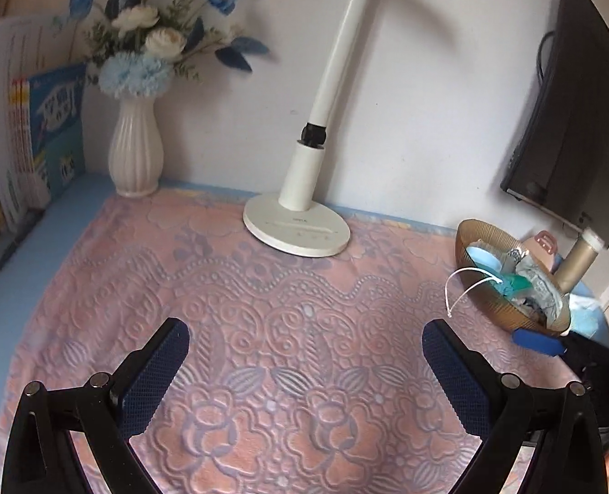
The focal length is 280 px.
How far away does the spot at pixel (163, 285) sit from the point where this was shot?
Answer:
The depth is 25.5 centimeters.
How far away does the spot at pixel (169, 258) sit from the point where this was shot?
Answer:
The depth is 28.5 centimeters.
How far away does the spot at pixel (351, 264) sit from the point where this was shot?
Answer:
The depth is 35.9 centimeters.
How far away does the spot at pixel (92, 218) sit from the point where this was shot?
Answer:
The depth is 30.0 centimeters.
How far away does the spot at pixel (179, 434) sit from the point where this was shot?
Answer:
The depth is 15.4 centimeters.
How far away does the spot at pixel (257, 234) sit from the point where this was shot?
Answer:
The depth is 34.3 centimeters.
